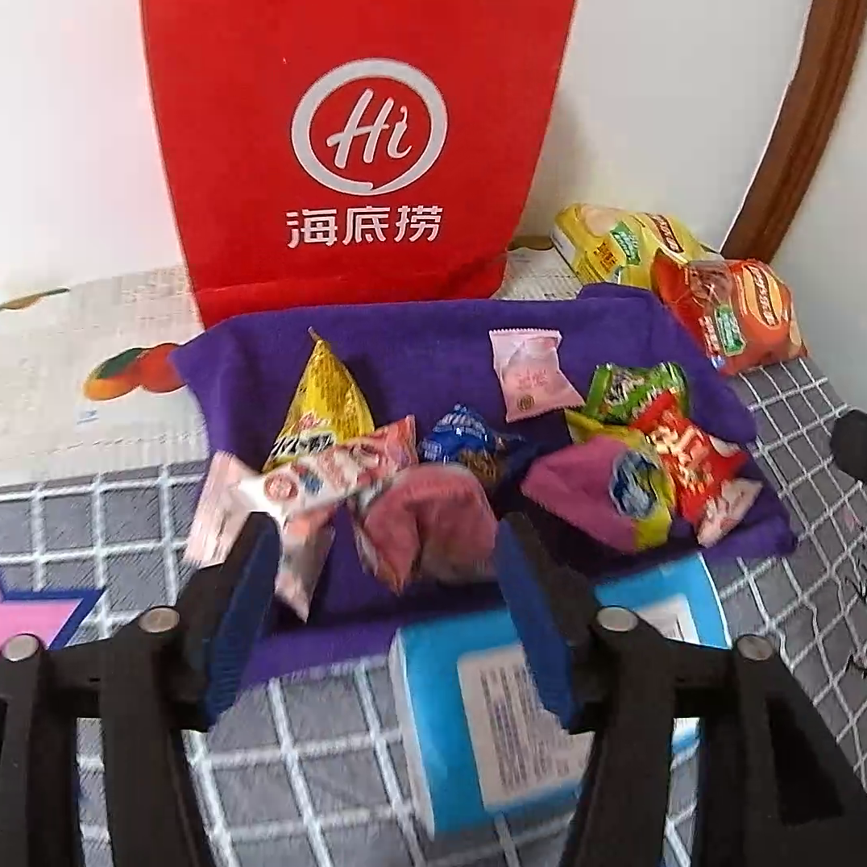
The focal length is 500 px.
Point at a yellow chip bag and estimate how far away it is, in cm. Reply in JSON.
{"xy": [325, 410], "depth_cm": 25.0}
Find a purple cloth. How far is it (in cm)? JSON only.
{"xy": [420, 359], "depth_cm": 32.8}
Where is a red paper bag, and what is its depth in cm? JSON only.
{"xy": [353, 87], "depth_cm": 21.3}
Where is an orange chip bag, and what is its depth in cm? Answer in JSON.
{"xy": [733, 305], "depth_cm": 34.7}
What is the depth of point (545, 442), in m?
0.302
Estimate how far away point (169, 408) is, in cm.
29.9
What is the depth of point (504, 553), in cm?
10.8
